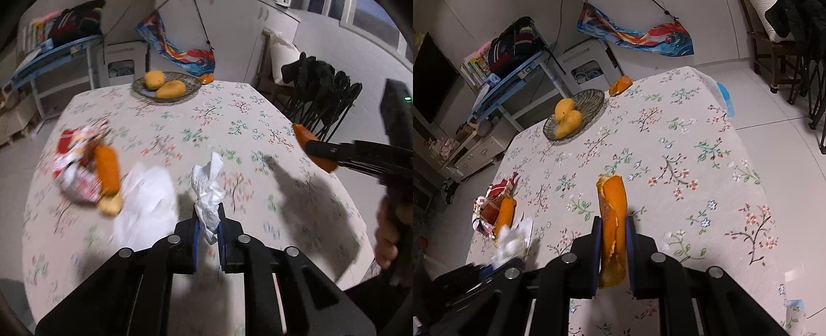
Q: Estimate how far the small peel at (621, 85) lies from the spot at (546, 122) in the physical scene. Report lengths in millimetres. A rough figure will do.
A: 182
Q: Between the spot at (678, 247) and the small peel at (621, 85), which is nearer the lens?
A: spot at (678, 247)
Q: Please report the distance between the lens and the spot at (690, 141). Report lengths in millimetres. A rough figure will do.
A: 207
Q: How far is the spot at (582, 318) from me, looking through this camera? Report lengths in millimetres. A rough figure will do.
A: 130
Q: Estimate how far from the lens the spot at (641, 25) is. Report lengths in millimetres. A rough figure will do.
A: 794
